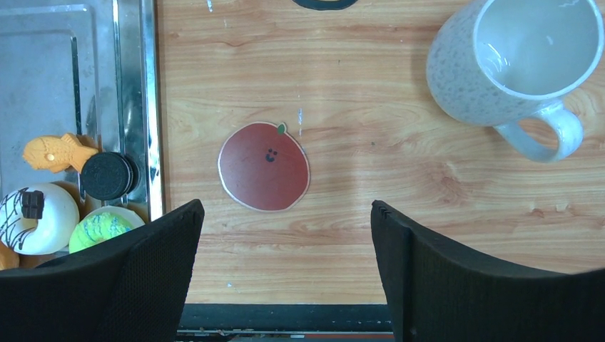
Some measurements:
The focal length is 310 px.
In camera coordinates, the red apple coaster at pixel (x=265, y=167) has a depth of 28.9 centimeters.
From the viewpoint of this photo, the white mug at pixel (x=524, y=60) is 24.8 centimeters away.
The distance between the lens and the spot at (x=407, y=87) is 28.0 centimeters.
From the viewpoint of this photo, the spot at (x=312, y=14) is 28.2 centimeters away.
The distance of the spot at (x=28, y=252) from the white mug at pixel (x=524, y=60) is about 46.0 centimeters.
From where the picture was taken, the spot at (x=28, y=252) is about 27.5 centimeters away.
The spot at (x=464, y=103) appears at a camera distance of 22.0 centimeters.
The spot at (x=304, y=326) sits 29.5 centimeters from the camera.
